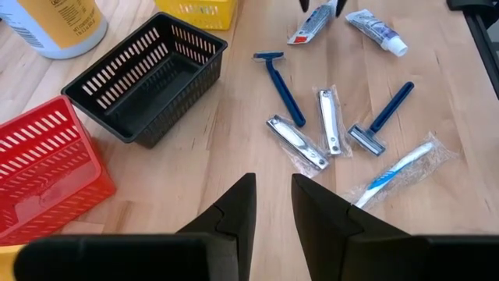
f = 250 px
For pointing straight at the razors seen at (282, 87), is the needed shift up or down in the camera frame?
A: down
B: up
B: up

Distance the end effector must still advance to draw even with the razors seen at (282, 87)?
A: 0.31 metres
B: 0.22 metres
B: 0.22 metres

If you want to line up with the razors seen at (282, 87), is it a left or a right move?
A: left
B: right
B: right

